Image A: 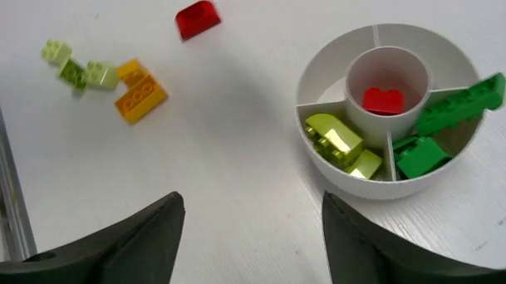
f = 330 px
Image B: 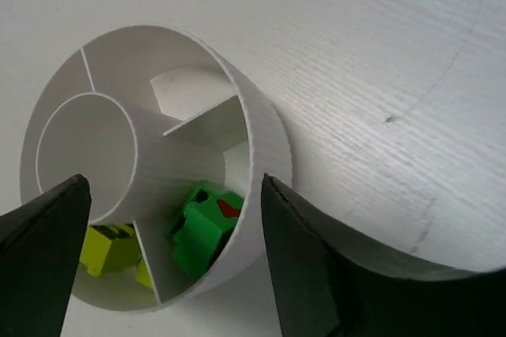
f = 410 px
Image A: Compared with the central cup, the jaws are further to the left in the image.
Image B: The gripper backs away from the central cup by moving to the right.
